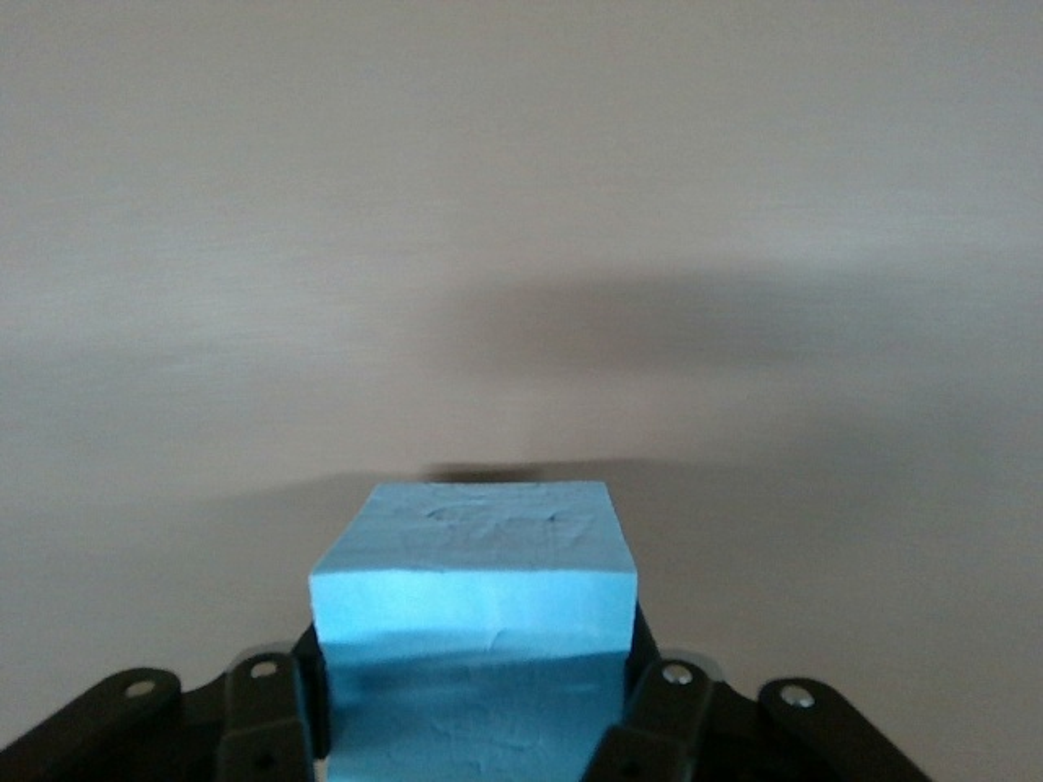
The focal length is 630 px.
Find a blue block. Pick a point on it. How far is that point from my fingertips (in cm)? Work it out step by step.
Where the fingertips would meet: at (486, 636), depth: about 16.4 cm
Blue block: at (473, 606), depth: about 11.8 cm
Forward = object depth - fingertip depth = 11.8 - 16.4 = -4.6 cm
Right of the fingertips: about 0.0 cm
Down from the fingertips: about -2.3 cm
Total distance = sqrt(forward^2 + right^2 + down^2) = sqrt((-4.6)^2 + 0.0^2 + (-2.3)^2) = 5.1 cm
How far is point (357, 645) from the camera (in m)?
0.12
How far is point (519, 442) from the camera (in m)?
0.20
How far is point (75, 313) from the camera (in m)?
0.19
